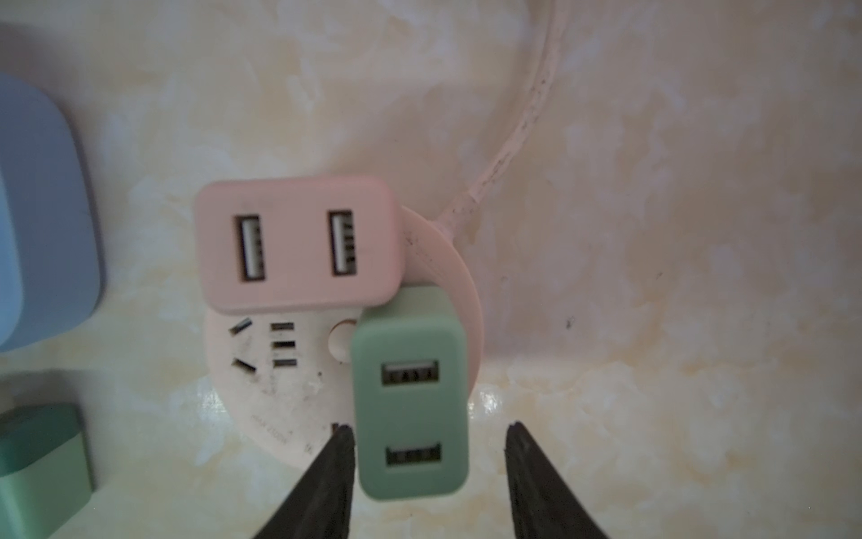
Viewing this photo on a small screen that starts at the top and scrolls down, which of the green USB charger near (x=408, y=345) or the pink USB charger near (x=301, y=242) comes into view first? The pink USB charger
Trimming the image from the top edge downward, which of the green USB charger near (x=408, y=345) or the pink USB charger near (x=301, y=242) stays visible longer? The green USB charger
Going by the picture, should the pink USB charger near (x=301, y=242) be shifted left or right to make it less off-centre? Right
